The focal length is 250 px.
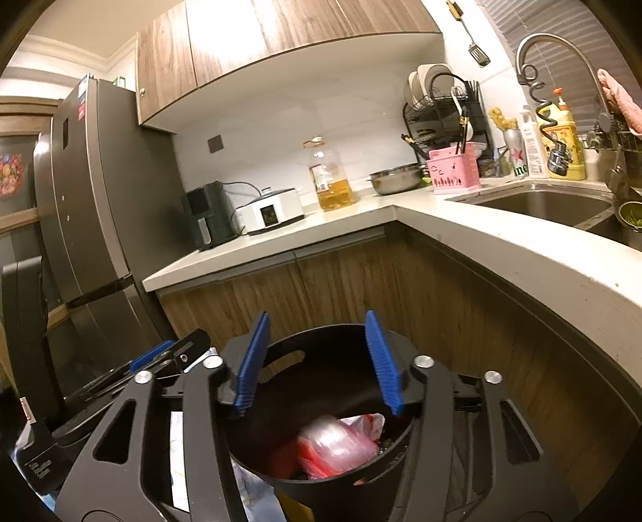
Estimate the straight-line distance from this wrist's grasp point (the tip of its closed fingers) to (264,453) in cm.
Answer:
26.2

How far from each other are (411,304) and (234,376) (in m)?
0.79

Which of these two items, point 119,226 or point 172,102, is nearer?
point 119,226

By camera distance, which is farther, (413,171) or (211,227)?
(211,227)

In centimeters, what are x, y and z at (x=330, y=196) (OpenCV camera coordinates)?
(5.2, -25.7, 103.8)

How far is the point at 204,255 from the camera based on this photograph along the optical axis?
3.015 feet

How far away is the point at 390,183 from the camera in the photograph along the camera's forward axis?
3.300 ft

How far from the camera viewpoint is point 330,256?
766mm

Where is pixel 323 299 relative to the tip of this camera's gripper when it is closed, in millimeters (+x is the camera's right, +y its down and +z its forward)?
(16, 110, 676)

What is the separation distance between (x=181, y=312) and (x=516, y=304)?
1021 mm

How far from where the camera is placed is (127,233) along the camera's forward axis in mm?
766

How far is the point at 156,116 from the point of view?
2.784 feet

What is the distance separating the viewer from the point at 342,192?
103.4 centimetres

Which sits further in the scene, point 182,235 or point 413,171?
point 182,235

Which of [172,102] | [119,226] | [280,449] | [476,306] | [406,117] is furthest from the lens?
[406,117]

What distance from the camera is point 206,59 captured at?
2.459 feet

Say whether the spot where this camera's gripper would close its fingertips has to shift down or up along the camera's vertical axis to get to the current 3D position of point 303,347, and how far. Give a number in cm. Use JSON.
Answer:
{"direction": "down", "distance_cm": 9.6}

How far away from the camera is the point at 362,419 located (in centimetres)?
26.2

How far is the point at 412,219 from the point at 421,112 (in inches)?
30.64

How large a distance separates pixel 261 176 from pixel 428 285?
3.264 ft

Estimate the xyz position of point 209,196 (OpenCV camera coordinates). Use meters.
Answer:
(-0.520, -0.281, 1.070)

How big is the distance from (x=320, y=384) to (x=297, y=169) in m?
1.10

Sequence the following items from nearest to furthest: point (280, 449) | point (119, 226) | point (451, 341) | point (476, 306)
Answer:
point (280, 449) < point (476, 306) < point (451, 341) < point (119, 226)

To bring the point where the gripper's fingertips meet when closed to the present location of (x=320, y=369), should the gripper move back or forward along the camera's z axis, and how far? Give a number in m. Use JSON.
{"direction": "forward", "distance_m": 0.208}

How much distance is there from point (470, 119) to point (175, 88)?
1299 millimetres

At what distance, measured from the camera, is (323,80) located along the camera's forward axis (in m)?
1.08

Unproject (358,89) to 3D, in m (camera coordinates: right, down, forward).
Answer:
(0.218, -0.897, 1.087)
